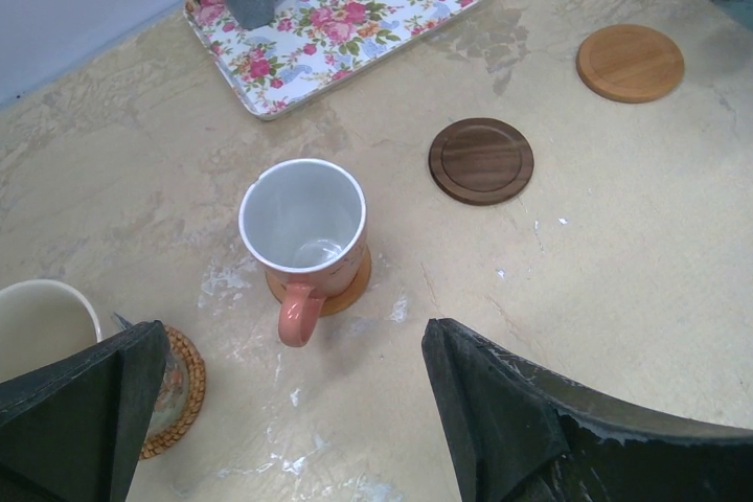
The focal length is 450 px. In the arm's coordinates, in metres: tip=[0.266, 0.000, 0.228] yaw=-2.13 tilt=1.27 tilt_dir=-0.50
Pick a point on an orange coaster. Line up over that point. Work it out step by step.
Orange coaster: pixel (342, 300)
Going straight down, the gripper lands at: (356, 405)
Gap right in the image ≈ -0.008 m
Gap up in the image ≈ 0.081 m
Image right, in the arm's axes = (cos(yaw), sin(yaw)) = (cos(-2.13), sin(-2.13)) = (-0.531, -0.848)
Image up, in the arm's axes = (-sin(yaw), cos(yaw)) = (0.848, -0.531)
Move = gap right × image right + gap up × image up = -0.008 × (-0.531, -0.848) + 0.081 × (0.848, -0.531) = (0.073, -0.036) m
New position = tip + move = (0.266, 0.000) + (0.073, -0.036) = (0.339, -0.036) m
Length of the move = √(0.073² + (-0.036)²) = 0.081 m
Lined up to begin with (within 0.02 m)? 0.081 ≥ 0.02, so no
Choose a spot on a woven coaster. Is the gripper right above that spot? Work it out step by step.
Woven coaster: pixel (158, 443)
Going straight down, the gripper lands at: (356, 405)
Gap right in the image ≈ -0.154 m
Gap up in the image ≈ -0.027 m
Image right, in the arm's axes = (cos(yaw), sin(yaw)) = (cos(-2.13), sin(-2.13)) = (-0.531, -0.848)
Image up, in the arm's axes = (-sin(yaw), cos(yaw)) = (0.848, -0.531)
Move = gap right × image right + gap up × image up = -0.154 × (-0.531, -0.848) + (-0.027) × (0.848, -0.531) = (0.059, 0.145) m
New position = tip + move = (0.266, 0.000) + (0.059, 0.145) = (0.325, 0.145) m
Length of the move = √(0.059² + 0.145²) = 0.157 m
Lined up (within 0.02 m)? 0.157 ≥ 0.02, so no
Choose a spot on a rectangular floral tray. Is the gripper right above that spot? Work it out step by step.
Rectangular floral tray: pixel (284, 60)
Going straight down, the gripper lands at: (356, 405)
Gap right in the image ≈ -0.065 m
Gap up in the image ≈ 0.350 m
Image right, in the arm's axes = (cos(yaw), sin(yaw)) = (cos(-2.13), sin(-2.13)) = (-0.531, -0.848)
Image up, in the arm's axes = (-sin(yaw), cos(yaw)) = (0.848, -0.531)
Move = gap right × image right + gap up × image up = -0.065 × (-0.531, -0.848) + 0.350 × (0.848, -0.531) = (0.331, -0.131) m
New position = tip + move = (0.266, 0.000) + (0.331, -0.131) = (0.597, -0.131) m
Length of the move = √(0.331² + (-0.131)²) = 0.356 m
Lined up (within 0.02 m)? 0.356 ≥ 0.02, so no
